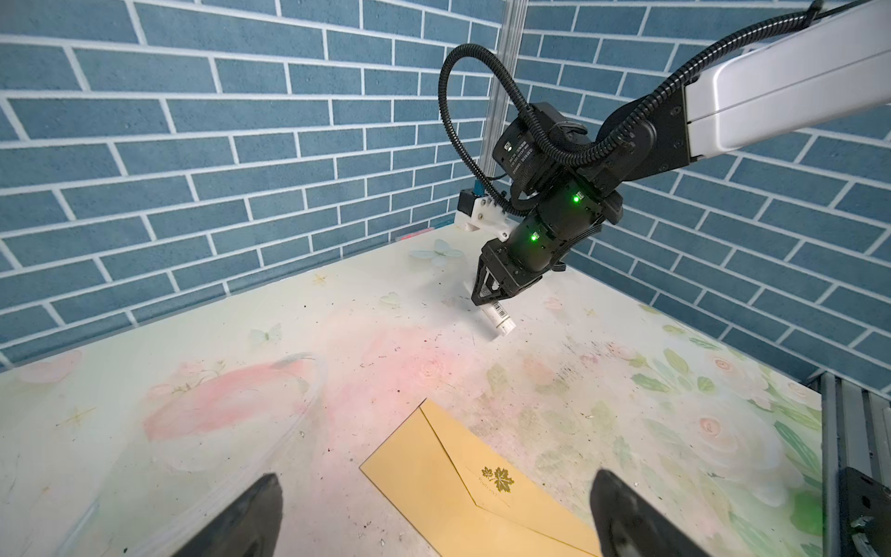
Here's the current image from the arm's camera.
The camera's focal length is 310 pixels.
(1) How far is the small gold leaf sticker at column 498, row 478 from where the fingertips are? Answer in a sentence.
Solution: From the fingertips, the distance to the small gold leaf sticker at column 498, row 478 comes to 10.8 inches.
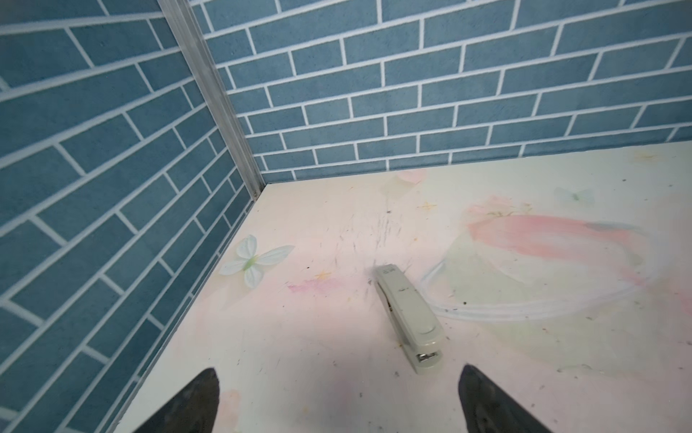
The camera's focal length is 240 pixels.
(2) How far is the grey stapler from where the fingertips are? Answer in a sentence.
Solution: From the fingertips, the distance to the grey stapler comes to 5.5 inches.
